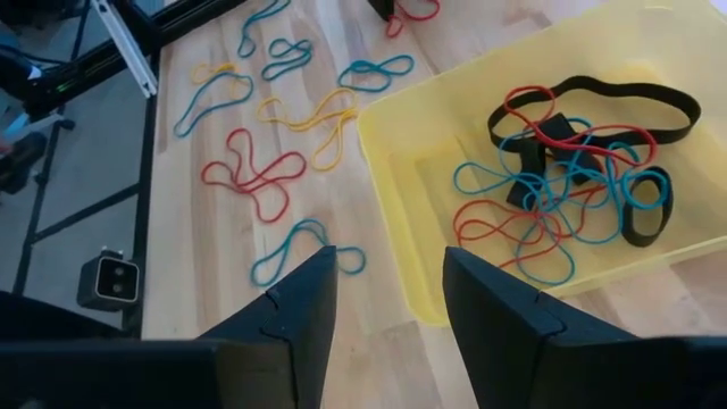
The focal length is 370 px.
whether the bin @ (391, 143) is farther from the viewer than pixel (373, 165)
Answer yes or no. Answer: yes
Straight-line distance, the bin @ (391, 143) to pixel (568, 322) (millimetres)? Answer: From the bin @ (391, 143) to pixel (568, 322) it is 287 millimetres.
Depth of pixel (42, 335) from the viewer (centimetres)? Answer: The estimated depth of pixel (42, 335) from the camera is 67.8 centimetres.
